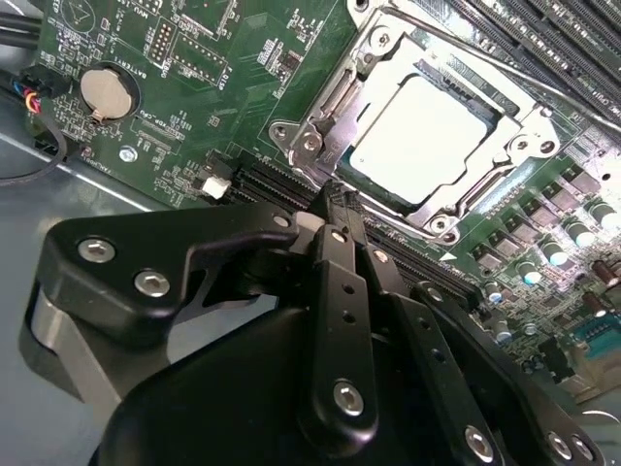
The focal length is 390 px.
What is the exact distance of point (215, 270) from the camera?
9.6 cm

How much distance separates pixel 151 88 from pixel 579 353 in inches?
10.15

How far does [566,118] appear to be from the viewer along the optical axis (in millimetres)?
148

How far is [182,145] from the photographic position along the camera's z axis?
0.546ft

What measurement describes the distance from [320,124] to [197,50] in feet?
0.177

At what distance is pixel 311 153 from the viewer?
0.159m

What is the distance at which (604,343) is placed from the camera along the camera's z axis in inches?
8.03

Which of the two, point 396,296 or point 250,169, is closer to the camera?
point 396,296

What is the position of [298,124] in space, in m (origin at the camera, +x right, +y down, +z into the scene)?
(-0.004, -0.043, 0.156)

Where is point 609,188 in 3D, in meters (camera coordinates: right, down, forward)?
(0.130, -0.018, 0.164)

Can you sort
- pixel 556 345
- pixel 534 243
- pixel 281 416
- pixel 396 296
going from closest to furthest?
pixel 281 416 → pixel 396 296 → pixel 534 243 → pixel 556 345

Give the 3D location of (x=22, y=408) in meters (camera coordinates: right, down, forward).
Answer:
(-0.197, 0.122, 0.263)

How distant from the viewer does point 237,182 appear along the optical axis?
16.7cm

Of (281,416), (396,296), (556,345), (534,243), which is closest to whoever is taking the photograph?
(281,416)

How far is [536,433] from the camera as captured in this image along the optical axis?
7.8 cm

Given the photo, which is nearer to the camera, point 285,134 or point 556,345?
point 285,134

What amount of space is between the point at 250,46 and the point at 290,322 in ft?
0.352

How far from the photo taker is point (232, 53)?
0.471 feet

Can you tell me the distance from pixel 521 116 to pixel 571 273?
9.3 cm

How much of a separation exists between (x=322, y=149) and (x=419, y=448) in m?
0.115

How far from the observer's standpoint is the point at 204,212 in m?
0.097

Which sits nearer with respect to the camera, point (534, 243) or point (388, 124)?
point (388, 124)

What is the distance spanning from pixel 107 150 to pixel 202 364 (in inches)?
5.55
